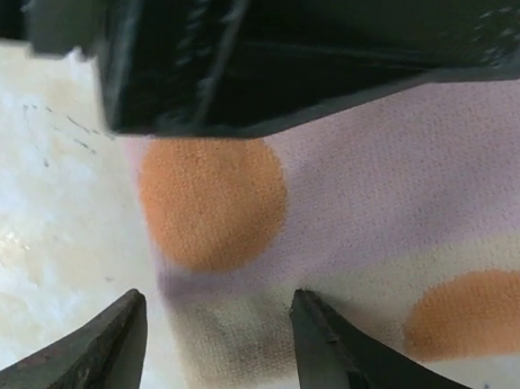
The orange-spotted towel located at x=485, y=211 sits 3 inches from the gripper's fingertips.
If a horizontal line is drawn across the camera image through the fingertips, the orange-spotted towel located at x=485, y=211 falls above it.
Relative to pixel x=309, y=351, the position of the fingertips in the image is higher.
